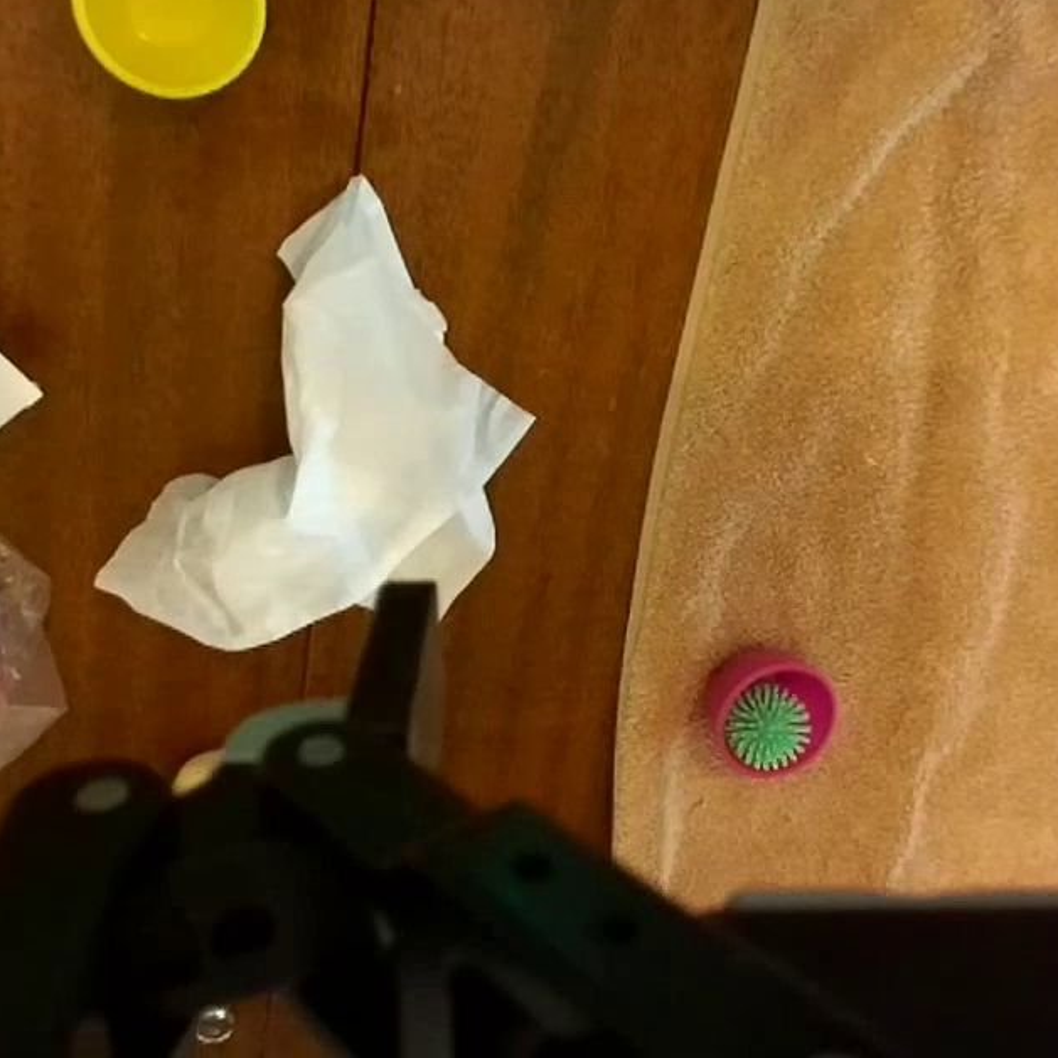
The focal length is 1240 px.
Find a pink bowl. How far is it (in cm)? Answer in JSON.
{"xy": [819, 686], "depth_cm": 55.6}
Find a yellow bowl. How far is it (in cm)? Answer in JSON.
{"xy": [169, 2], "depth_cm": 42.4}
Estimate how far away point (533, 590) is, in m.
0.544
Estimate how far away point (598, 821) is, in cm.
59.8
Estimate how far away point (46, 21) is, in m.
0.425
